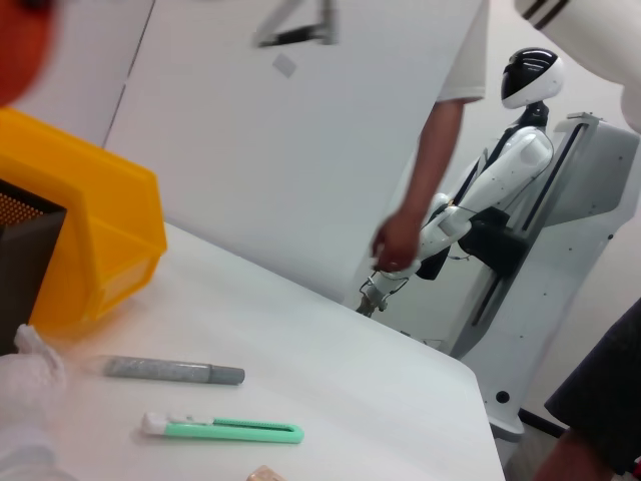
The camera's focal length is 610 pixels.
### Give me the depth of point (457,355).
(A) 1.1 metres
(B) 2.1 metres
B

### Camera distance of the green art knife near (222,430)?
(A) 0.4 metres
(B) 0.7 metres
A

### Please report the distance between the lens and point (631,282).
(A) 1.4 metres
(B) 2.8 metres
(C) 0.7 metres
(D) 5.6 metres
B

